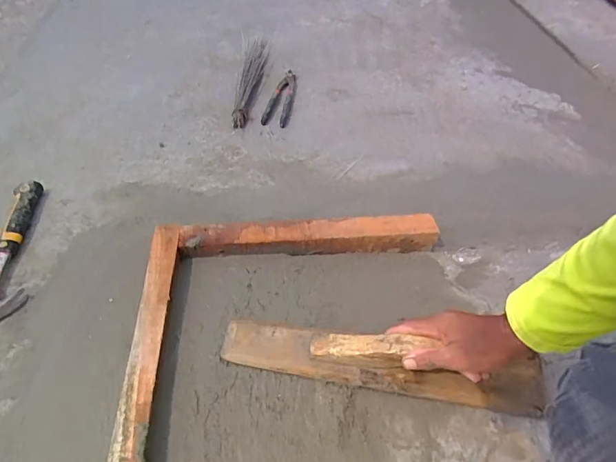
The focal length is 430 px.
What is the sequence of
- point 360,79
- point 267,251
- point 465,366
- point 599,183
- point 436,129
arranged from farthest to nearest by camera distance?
point 360,79 > point 436,129 > point 599,183 > point 267,251 > point 465,366

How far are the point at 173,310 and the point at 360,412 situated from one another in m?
0.272

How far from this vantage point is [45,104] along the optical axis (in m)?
1.042

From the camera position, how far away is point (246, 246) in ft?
2.128

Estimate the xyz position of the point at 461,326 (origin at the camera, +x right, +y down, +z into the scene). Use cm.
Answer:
(17.1, 10.6, 48.4)

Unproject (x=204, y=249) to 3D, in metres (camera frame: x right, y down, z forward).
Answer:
(-0.154, 0.028, 0.646)

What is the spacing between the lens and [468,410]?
52.1 centimetres

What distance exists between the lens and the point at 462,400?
522 mm

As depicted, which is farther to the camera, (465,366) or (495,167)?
(495,167)

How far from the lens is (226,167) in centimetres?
85.4

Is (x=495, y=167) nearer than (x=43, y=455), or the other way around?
(x=43, y=455)

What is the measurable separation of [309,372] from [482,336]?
0.207 meters

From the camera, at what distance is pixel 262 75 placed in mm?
1091

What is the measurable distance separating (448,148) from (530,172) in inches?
6.51

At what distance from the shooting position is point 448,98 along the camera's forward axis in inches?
41.27

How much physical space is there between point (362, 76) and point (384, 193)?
42.5 cm

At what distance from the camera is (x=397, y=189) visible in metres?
0.824

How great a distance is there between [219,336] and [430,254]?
34.1 cm

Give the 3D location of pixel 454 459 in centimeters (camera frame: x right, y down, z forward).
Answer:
(16.4, 25.6, 48.8)

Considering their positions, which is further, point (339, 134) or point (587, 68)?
point (587, 68)

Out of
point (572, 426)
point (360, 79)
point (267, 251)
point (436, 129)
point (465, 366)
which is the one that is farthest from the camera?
point (360, 79)

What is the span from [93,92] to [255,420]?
95.3 centimetres

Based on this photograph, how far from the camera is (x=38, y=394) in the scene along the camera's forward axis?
548mm
